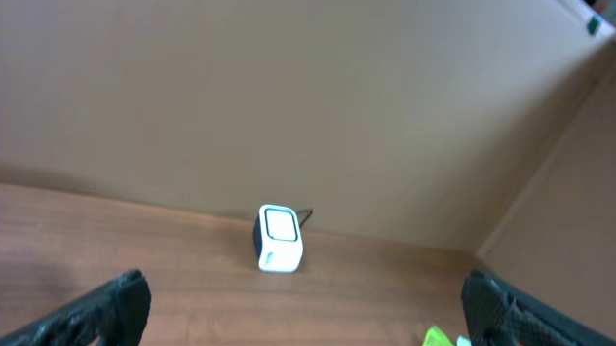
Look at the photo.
Prompt: Say whether the surface at column 130, row 316 is located less than 6.2 centimetres from the camera that shot this. Format: JSON
Response: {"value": false}

Prompt: Say whether the surface at column 293, row 89 is located less than 96 centimetres from the camera that shot this. Format: JSON
Response: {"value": true}

Prompt: Say whether the surface at column 98, row 269 is located less than 30 centimetres from the camera that shot this. Format: JSON
Response: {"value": false}

Prompt: Say whether the surface at column 81, row 61 is located less than 37 centimetres from the camera that shot this. Format: JSON
Response: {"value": false}

Prompt: Say whether the surface at column 594, row 80 is located less than 40 centimetres from the camera that shot this. Format: JSON
Response: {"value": false}

